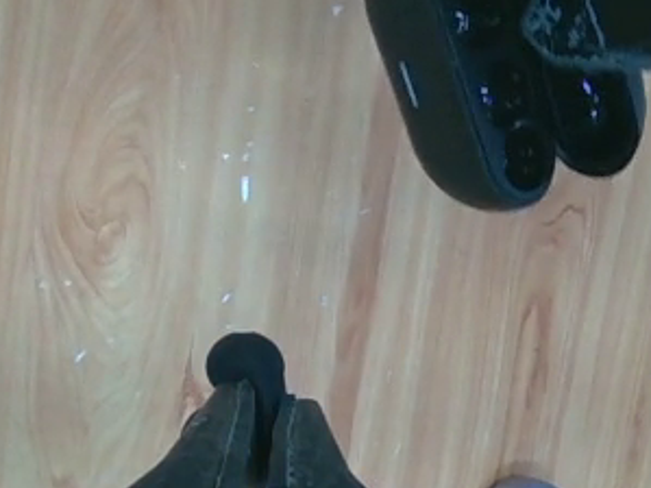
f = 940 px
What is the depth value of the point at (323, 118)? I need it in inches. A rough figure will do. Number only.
13
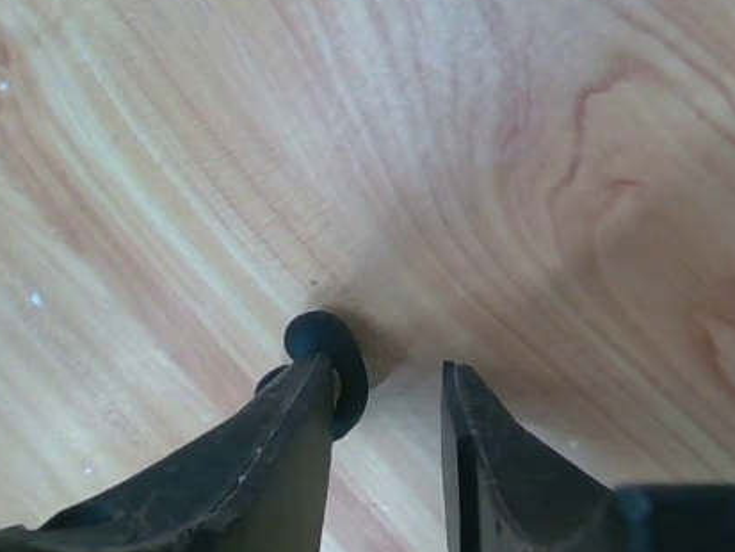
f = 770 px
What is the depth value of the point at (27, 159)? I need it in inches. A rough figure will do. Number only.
7
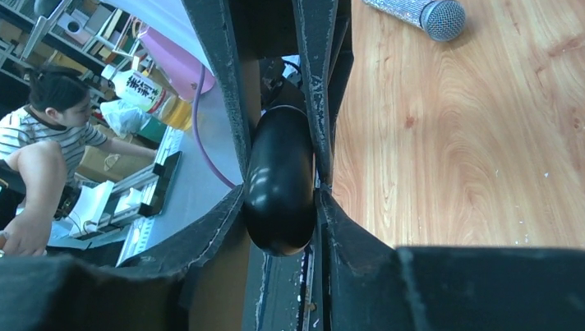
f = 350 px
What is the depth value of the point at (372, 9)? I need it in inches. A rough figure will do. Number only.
23
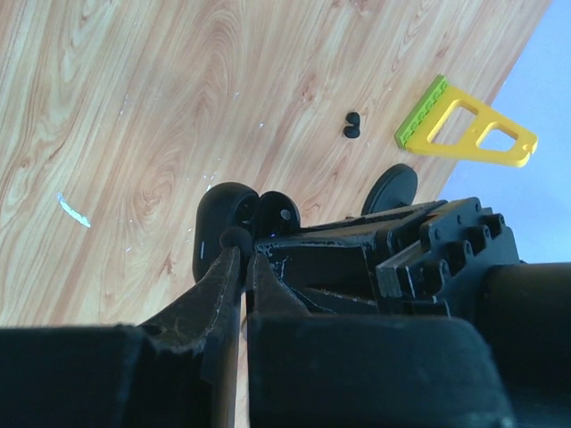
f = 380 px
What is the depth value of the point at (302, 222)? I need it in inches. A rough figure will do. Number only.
17
